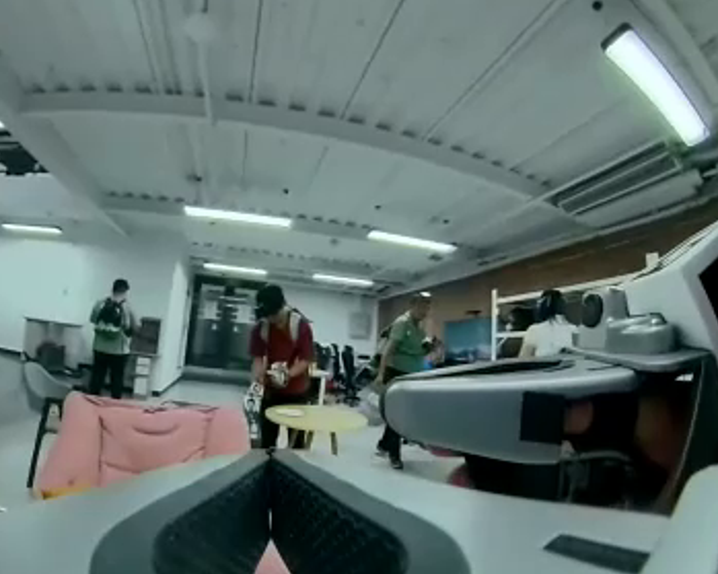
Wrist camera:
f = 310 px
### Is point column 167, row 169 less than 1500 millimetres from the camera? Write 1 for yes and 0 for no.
0

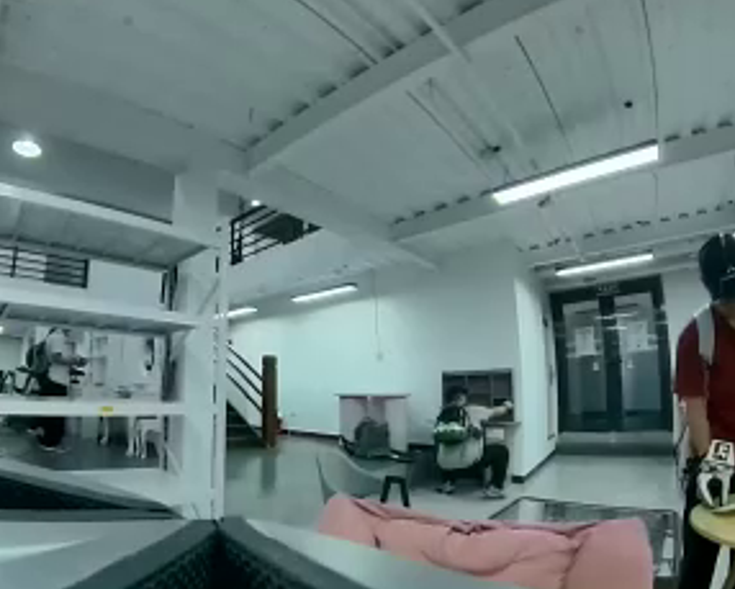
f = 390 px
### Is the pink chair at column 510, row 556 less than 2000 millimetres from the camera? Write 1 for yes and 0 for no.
1

